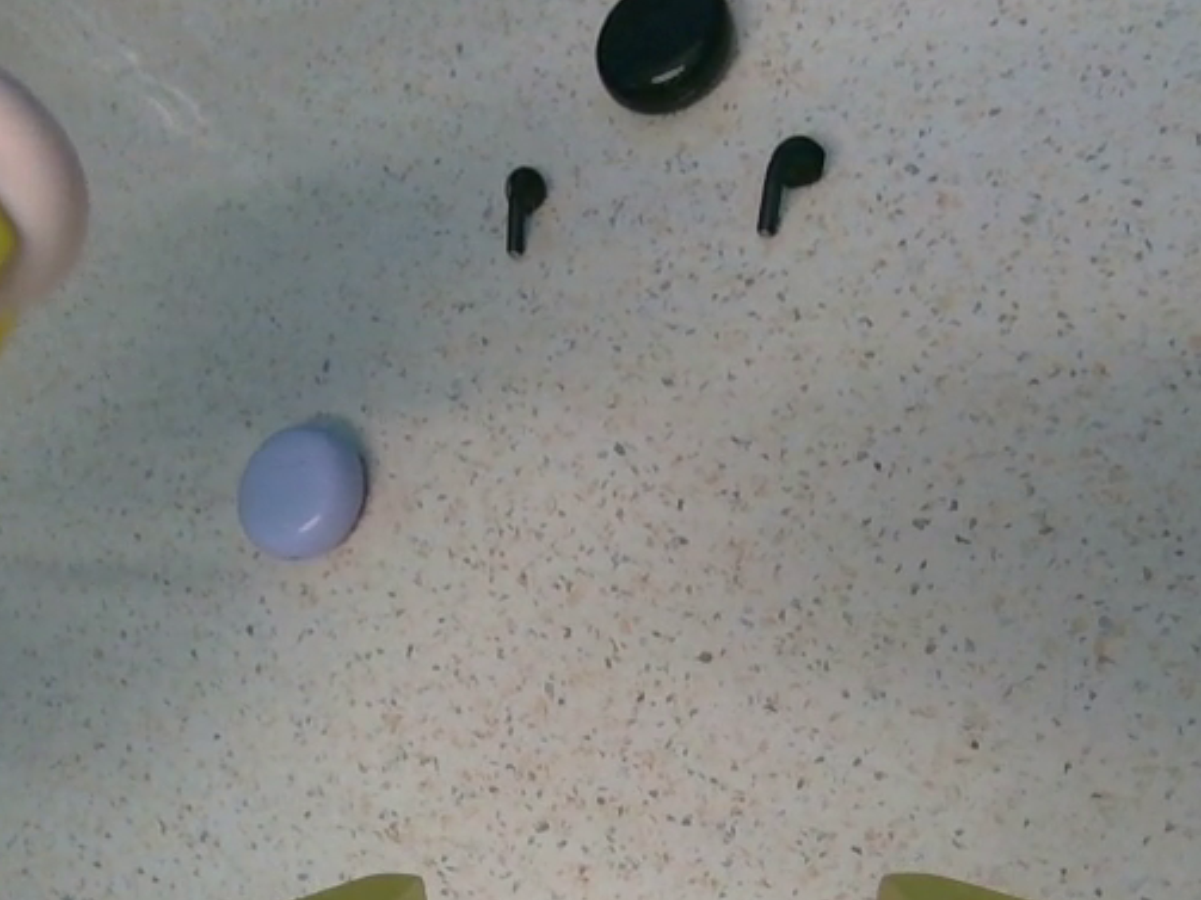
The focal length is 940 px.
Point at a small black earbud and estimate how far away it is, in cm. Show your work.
Position in the image: (801, 158)
Edge pixels: (759, 210), (815, 142)
Size in the image = √((815 − 759)² + (210 − 142)²) = 88 px
Physical size ≈ 2.7 cm
Depth = focal length × physical size ÷ size in the image = 940 × 2.7 ÷ 88 = 28.8 cm
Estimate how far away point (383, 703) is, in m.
0.312
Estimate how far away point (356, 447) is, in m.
0.345
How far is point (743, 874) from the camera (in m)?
0.252
